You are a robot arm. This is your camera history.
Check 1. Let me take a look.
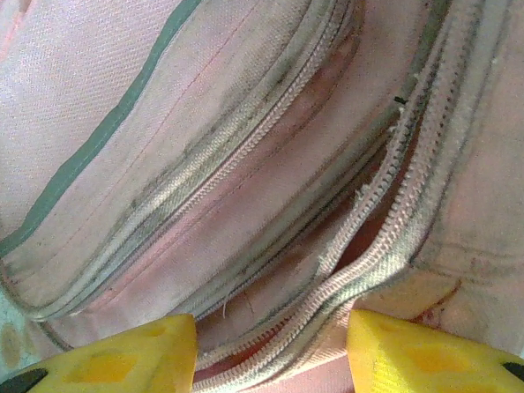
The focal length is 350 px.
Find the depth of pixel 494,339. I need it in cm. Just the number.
7.4

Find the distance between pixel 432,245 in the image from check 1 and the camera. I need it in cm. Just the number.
7.6

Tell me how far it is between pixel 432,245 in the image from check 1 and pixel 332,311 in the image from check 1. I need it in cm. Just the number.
2.9

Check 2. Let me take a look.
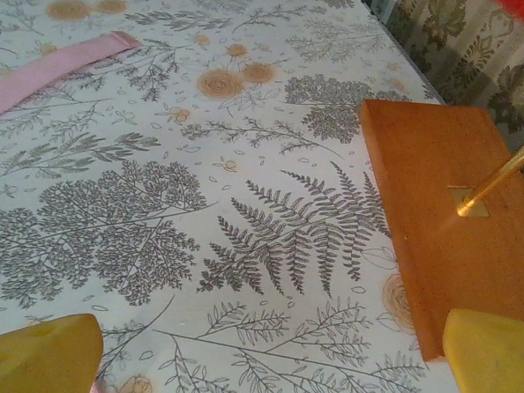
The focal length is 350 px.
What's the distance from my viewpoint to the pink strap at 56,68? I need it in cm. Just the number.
29.3

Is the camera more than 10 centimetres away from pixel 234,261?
Yes.

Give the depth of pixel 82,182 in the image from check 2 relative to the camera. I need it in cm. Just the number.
24.1

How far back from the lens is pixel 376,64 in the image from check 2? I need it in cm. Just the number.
36.4

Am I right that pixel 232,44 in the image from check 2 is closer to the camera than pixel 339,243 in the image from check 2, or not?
No.

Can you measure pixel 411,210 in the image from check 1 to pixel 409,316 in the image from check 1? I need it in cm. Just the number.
2.8

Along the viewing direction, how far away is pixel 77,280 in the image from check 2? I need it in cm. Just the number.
20.4

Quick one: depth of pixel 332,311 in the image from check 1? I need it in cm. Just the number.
8.6

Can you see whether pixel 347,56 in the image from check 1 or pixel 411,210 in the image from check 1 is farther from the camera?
pixel 347,56 in the image from check 1

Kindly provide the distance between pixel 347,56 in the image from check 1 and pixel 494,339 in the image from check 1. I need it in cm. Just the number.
7.9

